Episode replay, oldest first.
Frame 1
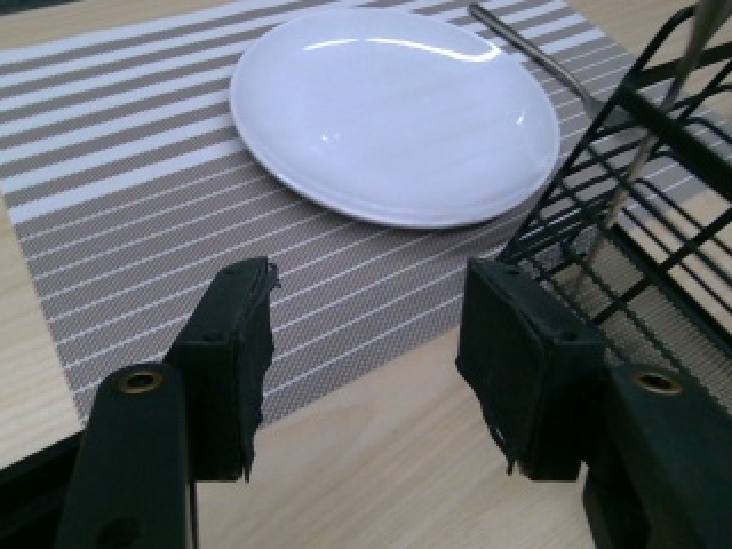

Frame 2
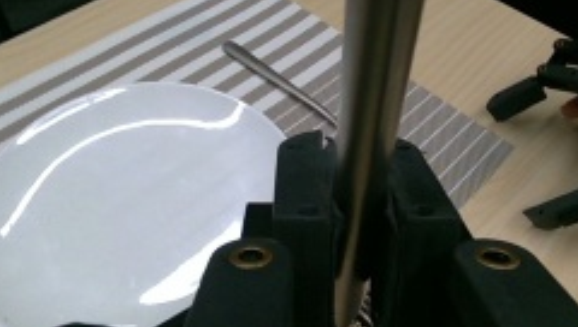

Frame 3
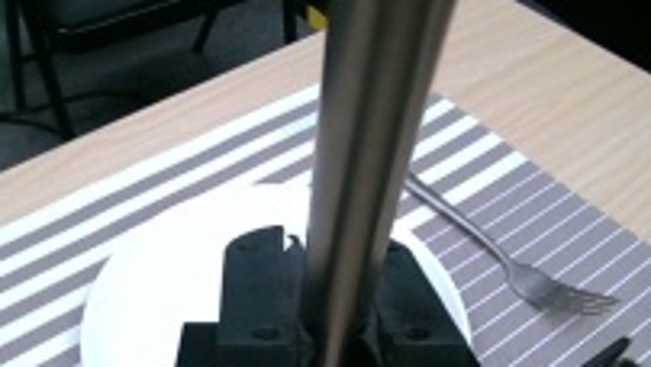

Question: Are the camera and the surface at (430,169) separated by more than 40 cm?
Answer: Yes.

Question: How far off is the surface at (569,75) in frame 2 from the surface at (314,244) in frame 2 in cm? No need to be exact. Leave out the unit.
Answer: 34

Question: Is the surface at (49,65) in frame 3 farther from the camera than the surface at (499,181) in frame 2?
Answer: Yes.

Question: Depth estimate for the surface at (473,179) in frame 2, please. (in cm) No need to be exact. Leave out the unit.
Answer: 36

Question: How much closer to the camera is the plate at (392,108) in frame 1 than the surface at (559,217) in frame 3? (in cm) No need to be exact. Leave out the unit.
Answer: 14

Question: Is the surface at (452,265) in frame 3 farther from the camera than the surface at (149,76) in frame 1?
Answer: Yes.

